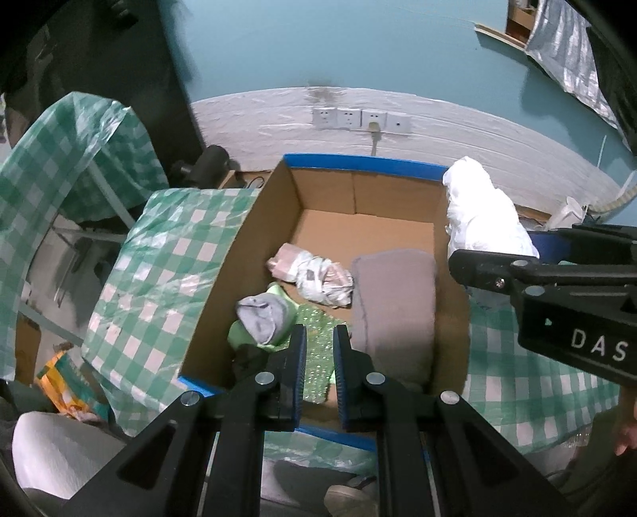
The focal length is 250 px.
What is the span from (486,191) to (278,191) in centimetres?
25.9

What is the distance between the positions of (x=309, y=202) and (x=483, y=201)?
11.71 inches

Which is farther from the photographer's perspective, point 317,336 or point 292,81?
point 292,81

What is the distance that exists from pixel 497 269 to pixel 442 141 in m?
0.855

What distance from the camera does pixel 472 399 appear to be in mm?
221

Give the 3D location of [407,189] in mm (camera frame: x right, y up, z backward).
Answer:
(122, 106, -301)

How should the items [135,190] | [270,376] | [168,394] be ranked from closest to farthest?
[270,376]
[168,394]
[135,190]

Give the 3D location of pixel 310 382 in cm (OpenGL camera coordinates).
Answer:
(-0.7, -12.5, -24.7)

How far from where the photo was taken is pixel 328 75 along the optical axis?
59.9 cm

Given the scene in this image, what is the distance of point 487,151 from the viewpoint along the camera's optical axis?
67.6 cm

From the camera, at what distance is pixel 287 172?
0.327 meters

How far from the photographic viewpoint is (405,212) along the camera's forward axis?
1.123 ft

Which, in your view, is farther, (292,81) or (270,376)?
(292,81)

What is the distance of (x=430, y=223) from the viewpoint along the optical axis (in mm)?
342

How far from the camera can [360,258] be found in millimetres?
319

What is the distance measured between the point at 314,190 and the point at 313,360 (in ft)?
0.790

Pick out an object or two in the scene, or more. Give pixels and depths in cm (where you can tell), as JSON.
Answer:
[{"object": "grey cushion", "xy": [394, 310], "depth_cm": 25.6}, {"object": "grey sock roll", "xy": [261, 318], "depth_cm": 24.5}, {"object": "box", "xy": [359, 162], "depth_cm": 28.9}, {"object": "green sparkly cloth", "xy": [318, 349], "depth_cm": 26.6}, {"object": "orange packet", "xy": [67, 382]}]

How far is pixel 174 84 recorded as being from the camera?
59.4 cm
